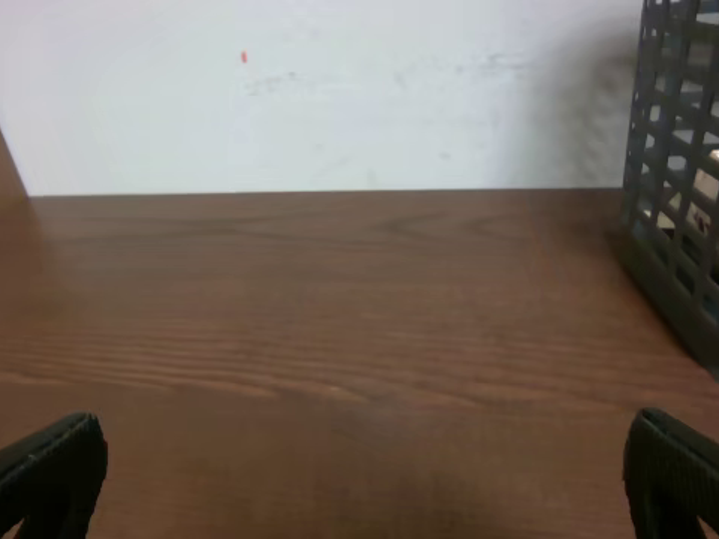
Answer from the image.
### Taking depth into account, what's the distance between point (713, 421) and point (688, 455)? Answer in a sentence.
Measured point to point, point (713, 421) and point (688, 455) are 29 centimeters apart.

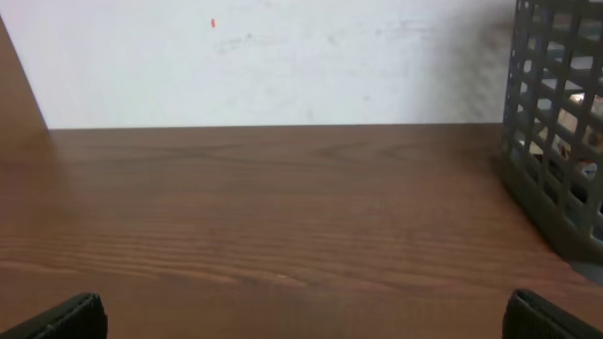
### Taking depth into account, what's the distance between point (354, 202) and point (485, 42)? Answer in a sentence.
Measured point to point, point (354, 202) and point (485, 42) are 32 centimeters apart.

